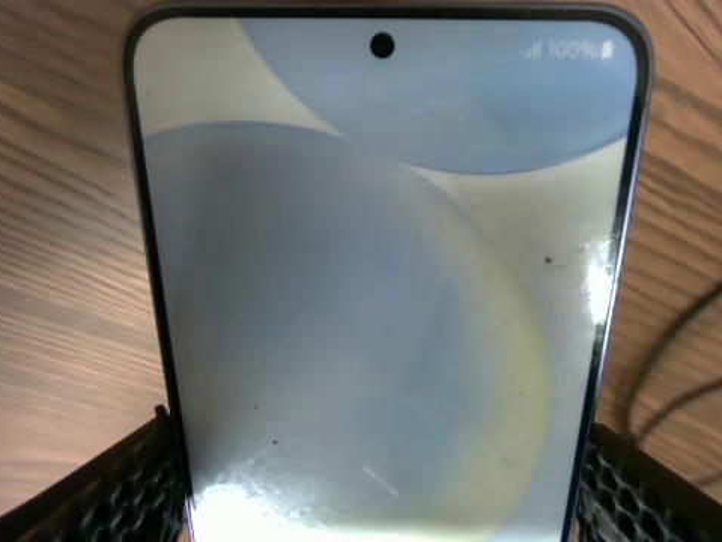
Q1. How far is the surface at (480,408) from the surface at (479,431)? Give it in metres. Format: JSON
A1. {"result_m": 0.005}

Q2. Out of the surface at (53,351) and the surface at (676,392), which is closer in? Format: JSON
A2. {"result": "surface at (53,351)"}

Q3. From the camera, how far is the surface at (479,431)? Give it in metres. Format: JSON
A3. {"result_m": 0.085}

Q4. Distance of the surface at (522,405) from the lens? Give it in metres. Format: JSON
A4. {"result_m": 0.083}

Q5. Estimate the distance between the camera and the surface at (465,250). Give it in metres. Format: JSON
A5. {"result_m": 0.075}

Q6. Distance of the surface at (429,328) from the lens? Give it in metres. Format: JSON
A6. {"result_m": 0.079}

